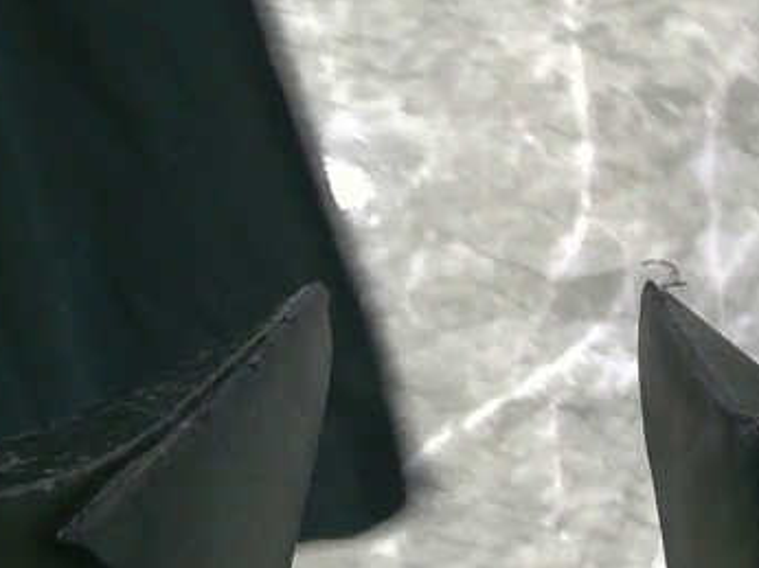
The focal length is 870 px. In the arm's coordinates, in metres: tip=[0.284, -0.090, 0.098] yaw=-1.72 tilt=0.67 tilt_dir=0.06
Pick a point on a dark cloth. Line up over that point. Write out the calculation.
Dark cloth: at (58, 196)
Going straight down, the gripper lands at: (549, 199)
Error right in the image ≈ -0.149 m
Error up in the image ≈ -0.004 m
Image right, in the arm's axes = (cos(yaw), sin(yaw)) = (cos(-1.72), sin(-1.72)) = (-0.149, -0.989)
Image up, in the arm's axes = (-sin(yaw), cos(yaw)) = (0.989, -0.149)
Move = error right × image right + error up × image up = -0.149 × (-0.149, -0.989) + (-0.004) × (0.989, -0.149) = (0.018, 0.148) m
Goal = tip + move = (0.284, -0.090) + (0.018, 0.148) = (0.302, 0.058) m
Length of the move = √(0.018² + 0.148²) = 0.149 m
Lined up before moving (within 0.02 m)? 0.149 ≥ 0.02, so no
